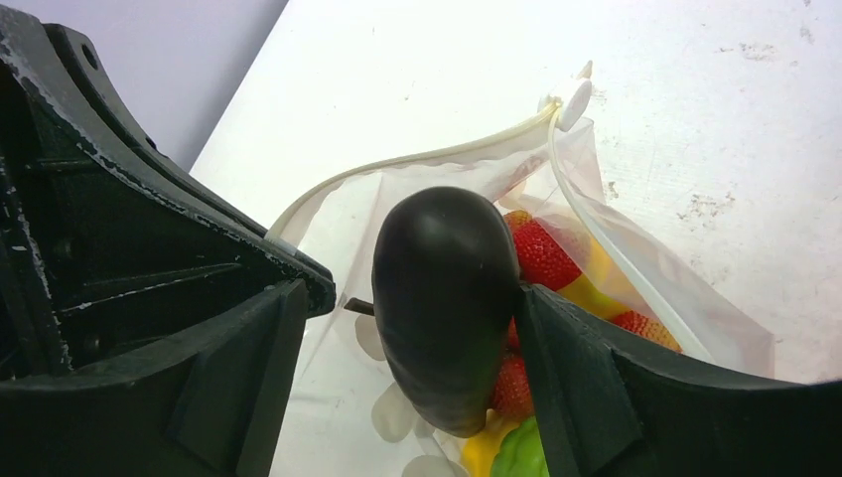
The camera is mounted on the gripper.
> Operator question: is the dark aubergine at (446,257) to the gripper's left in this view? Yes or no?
No
